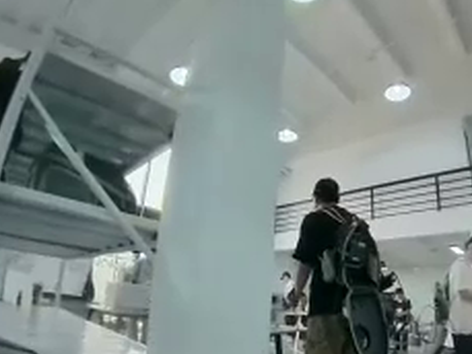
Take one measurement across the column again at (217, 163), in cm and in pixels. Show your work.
True span ≈ 30.5 cm
Edge pixels: (172, 161), (281, 168)
Span in the image = sqrt((281 - 172)^2 + (168 - 161)^2) = 109 px
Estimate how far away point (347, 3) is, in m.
4.21
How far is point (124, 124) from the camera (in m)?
1.08
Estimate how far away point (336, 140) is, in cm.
682.5
